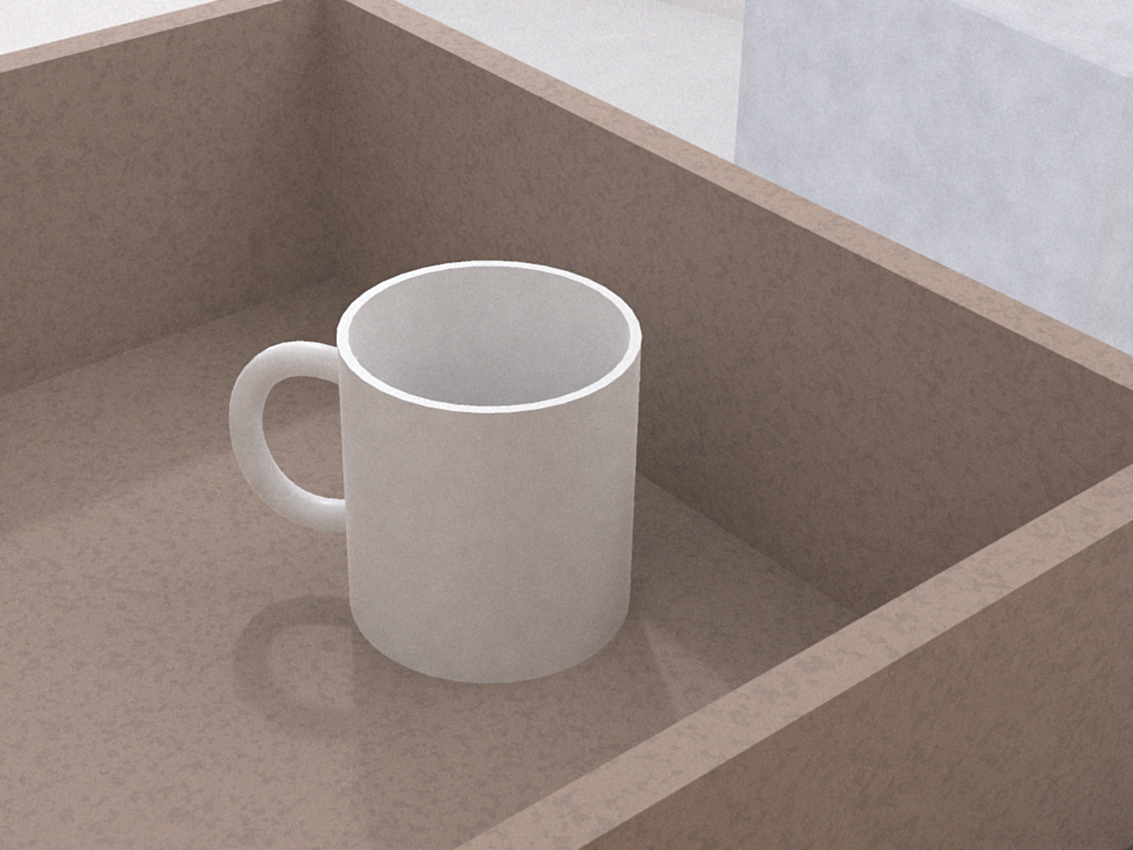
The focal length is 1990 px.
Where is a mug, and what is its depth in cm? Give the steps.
Location: (473, 489)
Edge pixels: (421, 672), (440, 265)
Span in pixels = √((440 − 421)² + (672 − 265)²) = 407 px
Actual span ≈ 12.0 cm
Depth = focal length × actual span / span in pixels = 1990 × 12.0 / 407 = 58.7 cm
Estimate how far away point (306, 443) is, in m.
0.68
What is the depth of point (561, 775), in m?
0.54
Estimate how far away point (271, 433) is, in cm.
68.4
